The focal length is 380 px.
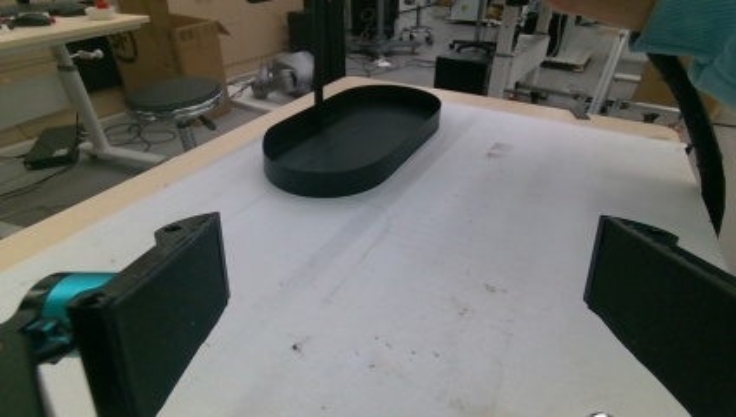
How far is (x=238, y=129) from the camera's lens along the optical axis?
0.58 metres

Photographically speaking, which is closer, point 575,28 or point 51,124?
point 51,124

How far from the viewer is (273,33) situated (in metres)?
3.11

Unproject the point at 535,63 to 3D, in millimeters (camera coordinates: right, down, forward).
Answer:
(1082, -937, 2428)

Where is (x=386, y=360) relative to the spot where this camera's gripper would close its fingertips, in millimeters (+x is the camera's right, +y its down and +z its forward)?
(1, 87, 119)

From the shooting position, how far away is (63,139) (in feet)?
6.28

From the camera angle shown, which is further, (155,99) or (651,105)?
(651,105)

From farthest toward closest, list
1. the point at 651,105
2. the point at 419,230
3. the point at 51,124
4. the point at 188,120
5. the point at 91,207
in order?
the point at 651,105 → the point at 51,124 → the point at 188,120 → the point at 91,207 → the point at 419,230

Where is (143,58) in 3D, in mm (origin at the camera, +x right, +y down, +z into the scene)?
(-1233, -820, 2046)

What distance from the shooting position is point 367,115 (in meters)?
0.56

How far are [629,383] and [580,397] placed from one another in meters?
0.03

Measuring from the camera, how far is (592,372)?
0.23 meters

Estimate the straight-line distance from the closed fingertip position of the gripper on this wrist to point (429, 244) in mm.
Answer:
215

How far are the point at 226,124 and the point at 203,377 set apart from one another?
2.24 metres

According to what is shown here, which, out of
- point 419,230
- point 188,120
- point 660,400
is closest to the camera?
point 660,400

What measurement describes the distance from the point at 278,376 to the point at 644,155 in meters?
0.50

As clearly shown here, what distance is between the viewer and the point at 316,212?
36.1 cm

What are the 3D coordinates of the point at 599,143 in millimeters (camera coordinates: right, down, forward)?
(305, -85, 494)

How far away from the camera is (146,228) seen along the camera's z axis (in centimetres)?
34.1

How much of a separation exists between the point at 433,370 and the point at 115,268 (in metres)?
0.26

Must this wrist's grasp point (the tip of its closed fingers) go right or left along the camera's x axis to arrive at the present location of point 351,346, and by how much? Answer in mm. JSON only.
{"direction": "left", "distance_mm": 20}

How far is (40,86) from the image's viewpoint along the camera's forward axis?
152.1cm

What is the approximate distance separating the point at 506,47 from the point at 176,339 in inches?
87.52

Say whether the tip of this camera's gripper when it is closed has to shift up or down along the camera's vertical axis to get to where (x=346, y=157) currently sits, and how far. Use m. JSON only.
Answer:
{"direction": "up", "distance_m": 0.068}

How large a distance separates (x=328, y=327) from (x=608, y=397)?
0.558 feet

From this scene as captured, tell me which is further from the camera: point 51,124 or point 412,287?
point 51,124

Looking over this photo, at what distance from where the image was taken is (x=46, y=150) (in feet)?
6.03
